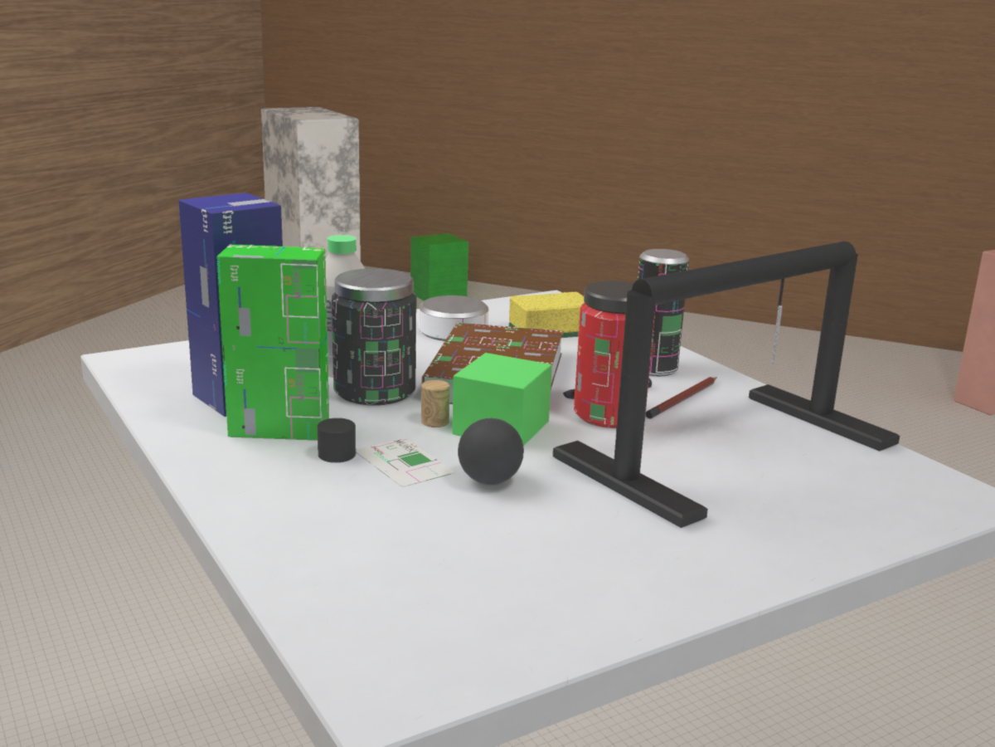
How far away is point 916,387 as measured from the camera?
3527 mm

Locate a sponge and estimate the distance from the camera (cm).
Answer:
(547, 312), 126.5 cm

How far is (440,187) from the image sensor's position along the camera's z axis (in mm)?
4496

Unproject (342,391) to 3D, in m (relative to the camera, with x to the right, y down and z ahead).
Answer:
(-0.156, 0.018, 1.062)

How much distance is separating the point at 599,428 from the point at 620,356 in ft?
0.256

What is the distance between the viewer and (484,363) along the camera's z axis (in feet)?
3.324

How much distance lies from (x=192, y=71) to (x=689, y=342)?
223.9 centimetres

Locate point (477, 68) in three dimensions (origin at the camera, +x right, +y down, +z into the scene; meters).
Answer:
(-0.082, -1.236, 4.269)

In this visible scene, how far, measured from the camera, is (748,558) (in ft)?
2.630

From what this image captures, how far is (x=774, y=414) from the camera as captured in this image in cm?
107.6

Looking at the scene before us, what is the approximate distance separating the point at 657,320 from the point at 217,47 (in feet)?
12.086

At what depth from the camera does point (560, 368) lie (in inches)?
46.63

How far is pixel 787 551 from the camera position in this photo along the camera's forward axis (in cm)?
81.3

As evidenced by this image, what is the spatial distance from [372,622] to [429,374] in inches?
15.78

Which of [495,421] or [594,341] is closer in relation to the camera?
[495,421]

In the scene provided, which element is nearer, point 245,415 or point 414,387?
point 245,415

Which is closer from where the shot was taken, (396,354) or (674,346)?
(396,354)

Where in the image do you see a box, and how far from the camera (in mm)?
(274, 340), 943 mm

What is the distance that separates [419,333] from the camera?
1.284m
